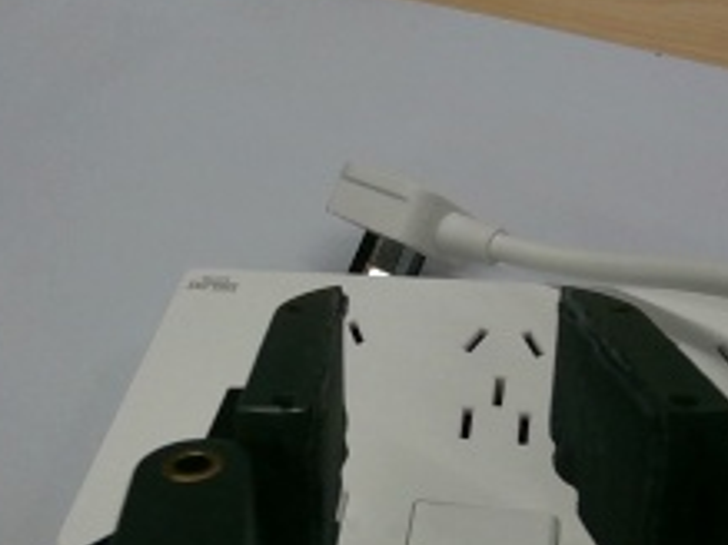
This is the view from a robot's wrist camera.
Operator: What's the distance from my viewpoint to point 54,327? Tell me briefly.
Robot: Looks like 23.7 cm.
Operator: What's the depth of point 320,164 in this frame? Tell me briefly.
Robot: Depth: 27.3 cm.
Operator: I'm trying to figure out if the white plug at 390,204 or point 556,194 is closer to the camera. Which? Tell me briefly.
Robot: the white plug at 390,204
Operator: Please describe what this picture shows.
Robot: Two dark gripper fingers are positioned over a white power strip on a pale surface, with a white plug and its cable lying just behind the strip.
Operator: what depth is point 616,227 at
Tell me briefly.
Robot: 22.6 cm or so.
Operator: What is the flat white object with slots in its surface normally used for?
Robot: Supplying electricity to plugged-in devices
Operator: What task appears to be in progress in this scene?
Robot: The gripper appears to be reaching towards the plug or the power strip, possibly to handle a plug.
